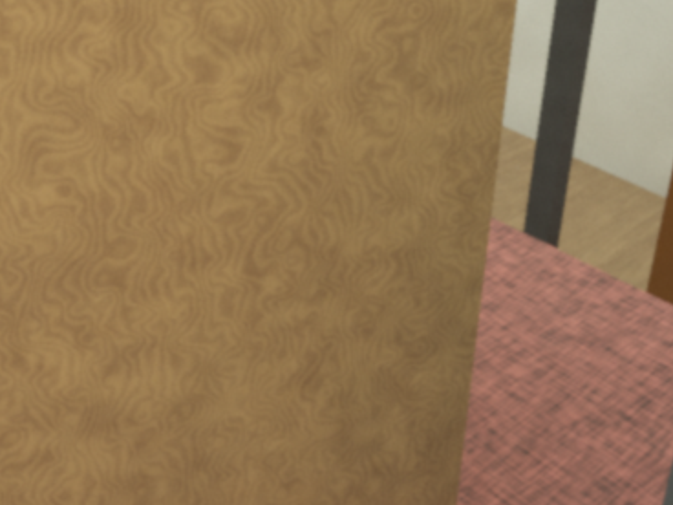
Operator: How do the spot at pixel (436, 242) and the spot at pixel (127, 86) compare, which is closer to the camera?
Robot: the spot at pixel (127, 86)
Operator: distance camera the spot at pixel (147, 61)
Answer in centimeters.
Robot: 38 cm
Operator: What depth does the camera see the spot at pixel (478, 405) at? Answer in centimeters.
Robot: 85 cm
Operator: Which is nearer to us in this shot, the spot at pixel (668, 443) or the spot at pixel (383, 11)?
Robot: the spot at pixel (383, 11)
